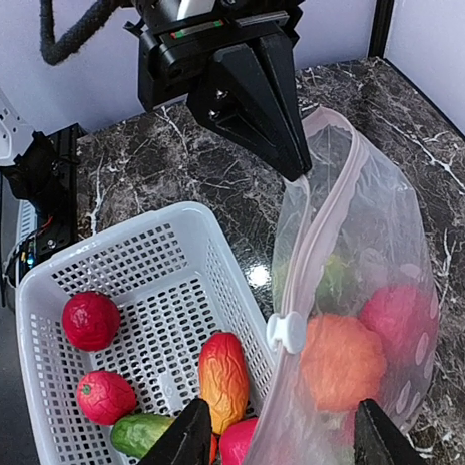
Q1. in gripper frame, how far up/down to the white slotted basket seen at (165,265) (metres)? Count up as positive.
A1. -0.120

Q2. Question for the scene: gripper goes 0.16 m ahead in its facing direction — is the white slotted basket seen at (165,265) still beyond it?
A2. Yep.

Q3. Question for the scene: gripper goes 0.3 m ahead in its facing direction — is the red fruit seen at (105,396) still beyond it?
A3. Nope.

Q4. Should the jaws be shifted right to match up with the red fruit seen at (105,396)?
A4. Nope.

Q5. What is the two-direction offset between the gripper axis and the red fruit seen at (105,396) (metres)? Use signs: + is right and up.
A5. (-0.187, -0.191)

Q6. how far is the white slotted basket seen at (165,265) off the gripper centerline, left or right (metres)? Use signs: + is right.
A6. -0.149

